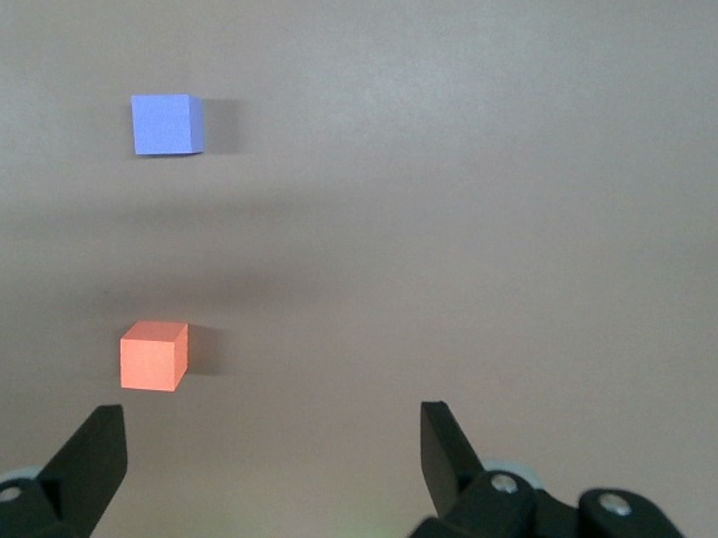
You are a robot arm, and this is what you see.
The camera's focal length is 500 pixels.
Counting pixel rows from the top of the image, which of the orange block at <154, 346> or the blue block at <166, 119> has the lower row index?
The blue block
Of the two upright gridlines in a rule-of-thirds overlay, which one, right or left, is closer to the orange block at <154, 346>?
Left
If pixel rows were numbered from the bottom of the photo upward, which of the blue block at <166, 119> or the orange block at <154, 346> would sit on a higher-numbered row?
The blue block
